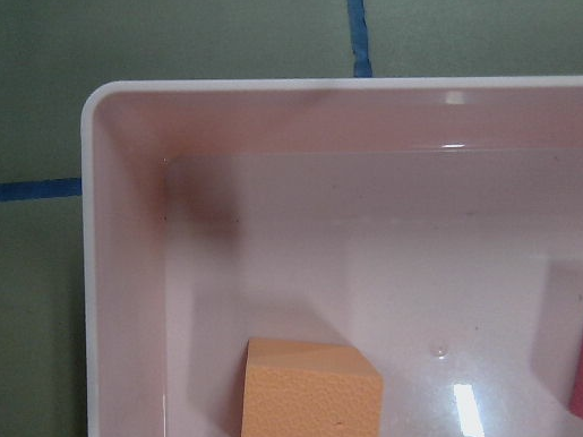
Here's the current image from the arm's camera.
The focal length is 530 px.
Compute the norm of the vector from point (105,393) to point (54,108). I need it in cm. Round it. 17 cm
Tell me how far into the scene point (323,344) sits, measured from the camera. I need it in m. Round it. 0.29 m
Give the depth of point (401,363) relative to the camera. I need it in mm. 296 mm
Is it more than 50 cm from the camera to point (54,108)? No
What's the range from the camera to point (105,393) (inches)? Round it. 8 in
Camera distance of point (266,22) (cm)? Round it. 30 cm
